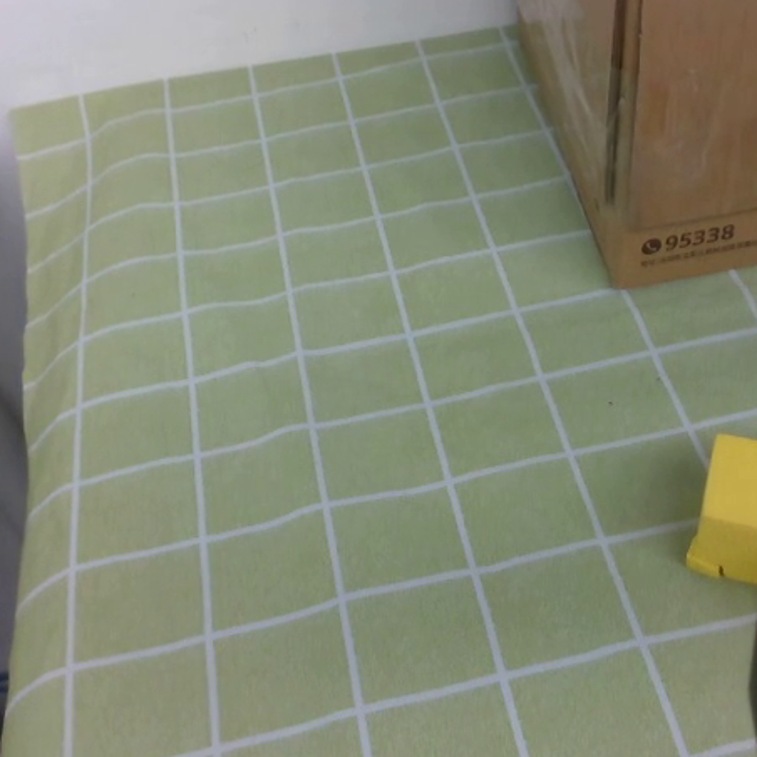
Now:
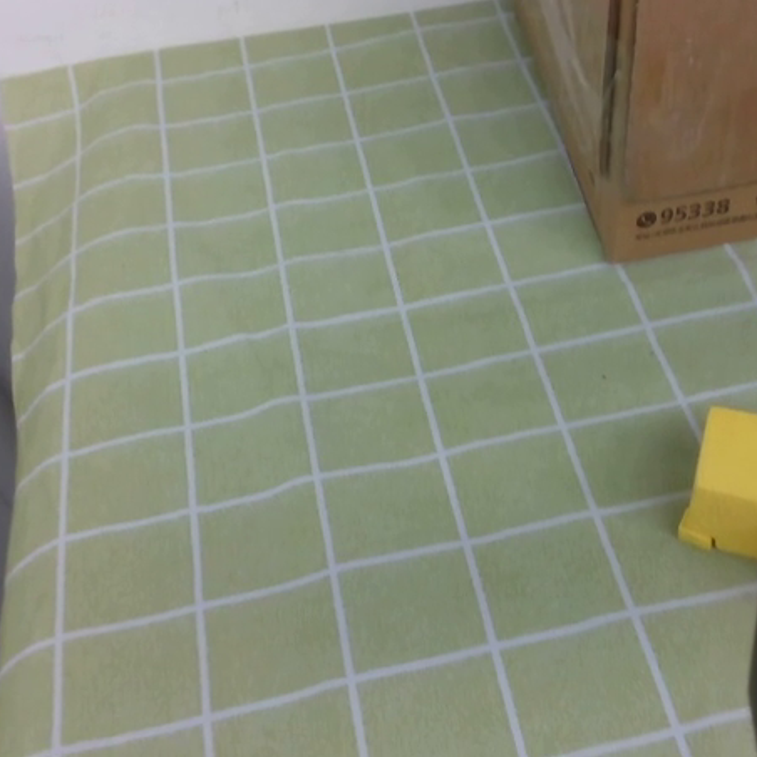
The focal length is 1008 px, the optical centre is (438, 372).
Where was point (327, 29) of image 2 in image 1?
[334, 57]
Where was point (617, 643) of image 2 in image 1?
[625, 673]
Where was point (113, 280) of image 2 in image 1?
[123, 309]
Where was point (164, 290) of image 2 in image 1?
[174, 318]
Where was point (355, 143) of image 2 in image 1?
[363, 170]
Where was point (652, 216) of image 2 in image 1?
[657, 243]
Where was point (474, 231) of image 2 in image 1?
[481, 258]
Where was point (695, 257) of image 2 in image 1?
[701, 282]
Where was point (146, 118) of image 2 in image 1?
[156, 147]
